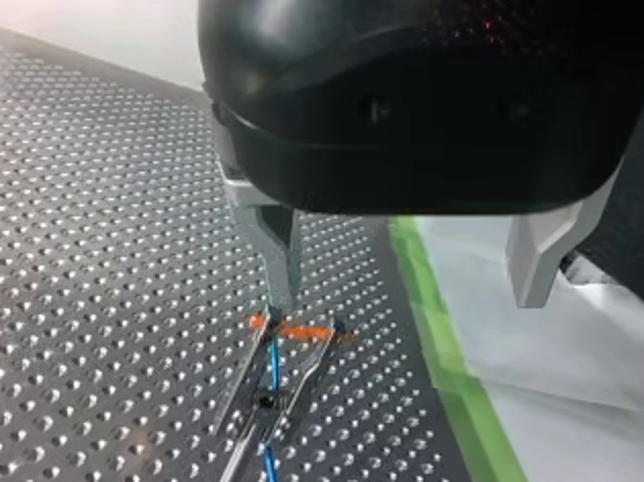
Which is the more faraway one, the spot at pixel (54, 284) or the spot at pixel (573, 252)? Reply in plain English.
The spot at pixel (573, 252) is the more distant one.
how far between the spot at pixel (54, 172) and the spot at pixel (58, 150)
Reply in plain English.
roughly 0.042 m
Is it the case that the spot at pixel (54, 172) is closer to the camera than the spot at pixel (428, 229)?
Yes.
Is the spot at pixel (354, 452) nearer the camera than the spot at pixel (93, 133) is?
Yes.
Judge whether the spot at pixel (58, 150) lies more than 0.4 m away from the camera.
Yes.
